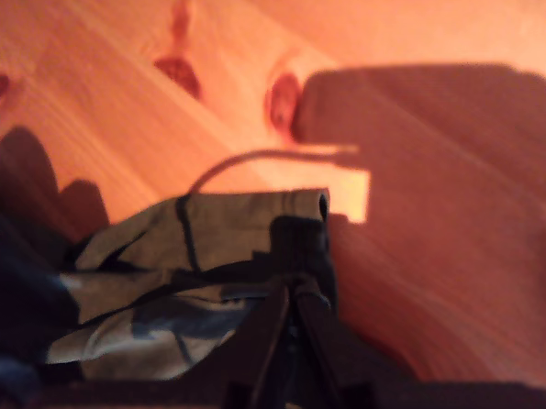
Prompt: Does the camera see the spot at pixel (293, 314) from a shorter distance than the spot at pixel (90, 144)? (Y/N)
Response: Y

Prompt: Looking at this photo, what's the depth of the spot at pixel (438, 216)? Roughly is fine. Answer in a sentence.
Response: In this image, the depth of the spot at pixel (438, 216) is roughly 15 centimeters.

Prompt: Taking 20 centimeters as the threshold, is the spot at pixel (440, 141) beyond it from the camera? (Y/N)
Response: N

